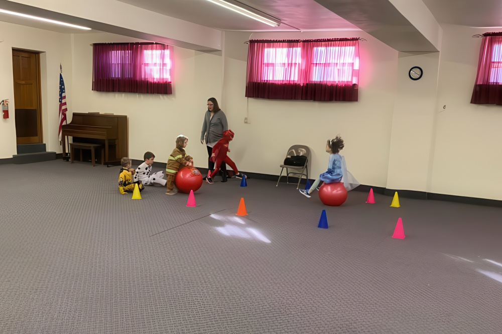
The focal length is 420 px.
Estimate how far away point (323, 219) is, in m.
5.156
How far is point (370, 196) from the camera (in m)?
6.758
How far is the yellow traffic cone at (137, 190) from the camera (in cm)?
638.3
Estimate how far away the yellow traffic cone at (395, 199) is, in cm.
649.2
